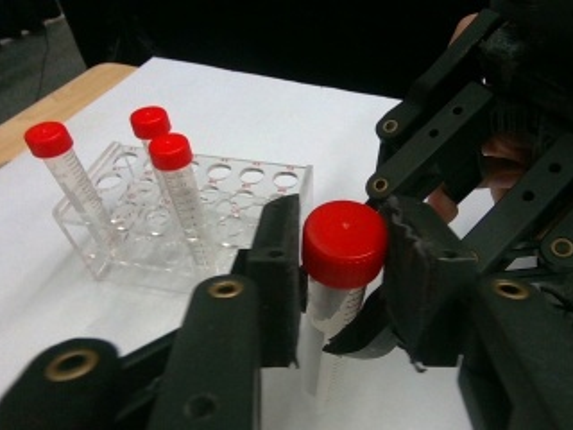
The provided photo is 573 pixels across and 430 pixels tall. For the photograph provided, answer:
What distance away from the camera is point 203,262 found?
0.268 meters

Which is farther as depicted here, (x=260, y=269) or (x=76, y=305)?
(x=76, y=305)

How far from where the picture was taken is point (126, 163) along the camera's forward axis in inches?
11.46

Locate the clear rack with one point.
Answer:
[231, 197]

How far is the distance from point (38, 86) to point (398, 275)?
210.5 centimetres

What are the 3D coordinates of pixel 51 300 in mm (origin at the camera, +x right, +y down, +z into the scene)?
(-172, 62, 293)

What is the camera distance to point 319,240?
3.30 inches

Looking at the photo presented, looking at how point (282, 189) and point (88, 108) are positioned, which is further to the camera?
point (88, 108)

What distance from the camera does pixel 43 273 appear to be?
1.018 feet

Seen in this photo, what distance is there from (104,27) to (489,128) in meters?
1.501

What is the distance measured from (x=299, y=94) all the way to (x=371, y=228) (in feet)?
1.393

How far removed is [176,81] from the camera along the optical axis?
0.512 meters

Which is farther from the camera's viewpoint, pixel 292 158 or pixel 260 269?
pixel 292 158

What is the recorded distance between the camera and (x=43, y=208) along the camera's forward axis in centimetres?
36.1

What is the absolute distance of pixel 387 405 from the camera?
231mm

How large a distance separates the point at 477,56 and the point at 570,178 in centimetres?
5.5

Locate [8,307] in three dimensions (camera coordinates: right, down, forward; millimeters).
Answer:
(-201, 67, 291)

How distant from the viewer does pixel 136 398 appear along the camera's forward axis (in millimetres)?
63
